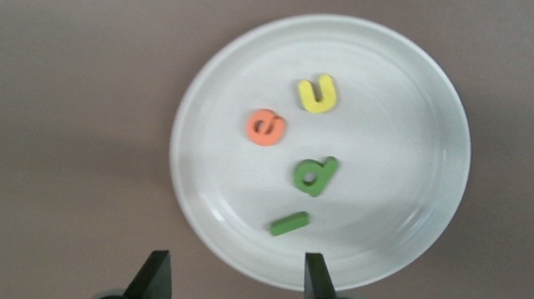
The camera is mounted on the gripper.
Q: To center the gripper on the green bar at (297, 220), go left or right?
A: It's right for the green bar at (297, 220).
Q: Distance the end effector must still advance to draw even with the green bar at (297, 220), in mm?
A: 121 millimeters more.
